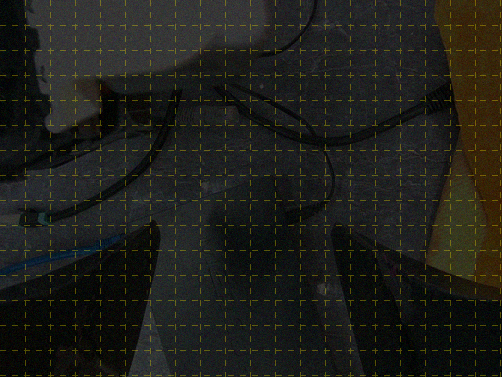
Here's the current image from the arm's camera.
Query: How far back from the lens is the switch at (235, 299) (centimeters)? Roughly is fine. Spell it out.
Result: Nineteen centimetres
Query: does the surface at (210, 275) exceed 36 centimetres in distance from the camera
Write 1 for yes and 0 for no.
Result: 0
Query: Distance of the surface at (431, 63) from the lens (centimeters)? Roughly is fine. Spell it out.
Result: Nineteen centimetres
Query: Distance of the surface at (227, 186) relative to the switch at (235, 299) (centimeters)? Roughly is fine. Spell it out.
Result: Seven centimetres
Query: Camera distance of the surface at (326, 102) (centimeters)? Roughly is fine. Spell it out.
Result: Twenty centimetres
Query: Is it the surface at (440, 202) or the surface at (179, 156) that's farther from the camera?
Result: The surface at (179, 156)
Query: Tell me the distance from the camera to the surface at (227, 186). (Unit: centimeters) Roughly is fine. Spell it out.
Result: Twenty-one centimetres
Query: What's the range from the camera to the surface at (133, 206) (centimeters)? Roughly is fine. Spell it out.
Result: Twenty-three centimetres
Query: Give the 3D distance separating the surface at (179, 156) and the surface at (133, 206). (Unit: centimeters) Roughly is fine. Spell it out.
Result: Five centimetres
